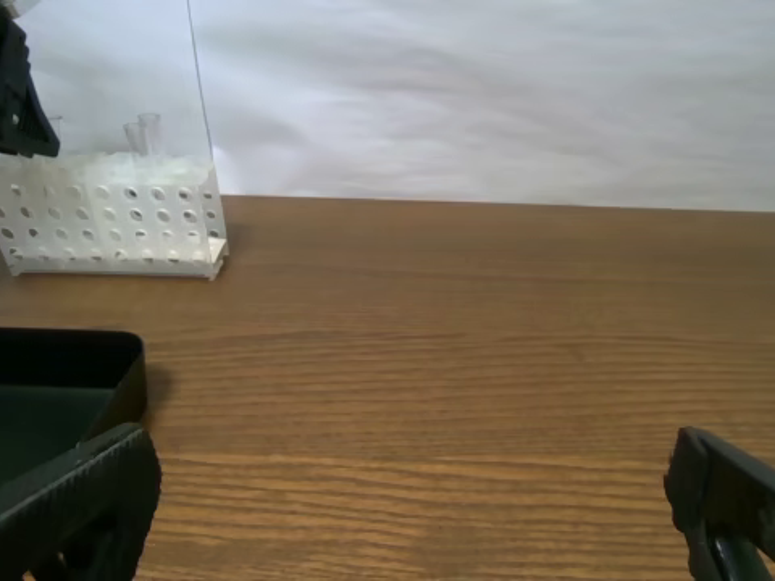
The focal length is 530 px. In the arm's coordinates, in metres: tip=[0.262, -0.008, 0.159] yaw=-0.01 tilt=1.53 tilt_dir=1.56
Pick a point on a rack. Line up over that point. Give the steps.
Rack: pixel (100, 217)
Going straight down, the gripper lands: below the picture
Error right in the picture ≈ -0.258 m
Error up in the picture ≈ 0.327 m
Picture right, in the arm's axes = (cos(yaw), sin(yaw)) = (cos(-0.01), sin(-0.01)) = (1.000, -0.010)
Picture up, in the arm's axes = (-sin(yaw), cos(yaw)) = (0.010, 1.000)
Move = error right × picture right + error up × picture up = -0.258 × (1.000, -0.010) + 0.327 × (0.010, 1.000) = (-0.255, 0.330) m
New position = tip + move = (0.262, -0.008) + (-0.255, 0.330) = (0.007, 0.322) m
Length of the move = √((-0.255)² + 0.330²) = 0.417 m
Lined up before moving (within 0.02 m)? 0.417 ≥ 0.02, so no
